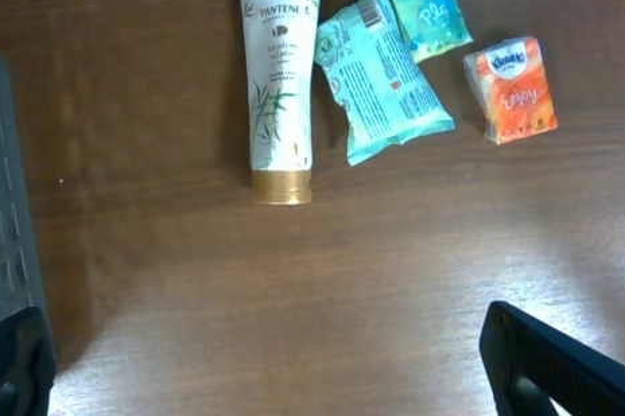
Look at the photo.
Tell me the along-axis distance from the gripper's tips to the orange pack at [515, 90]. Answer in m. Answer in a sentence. It's 0.262 meters.
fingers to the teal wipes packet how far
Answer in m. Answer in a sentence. I'd put it at 0.266 meters.
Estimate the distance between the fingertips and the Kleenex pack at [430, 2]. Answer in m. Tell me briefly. approx 0.304 meters
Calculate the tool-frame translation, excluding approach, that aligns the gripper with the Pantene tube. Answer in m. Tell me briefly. 0.008 meters to the right and 0.002 meters up.
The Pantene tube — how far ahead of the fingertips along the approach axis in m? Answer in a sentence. It's 0.252 meters.
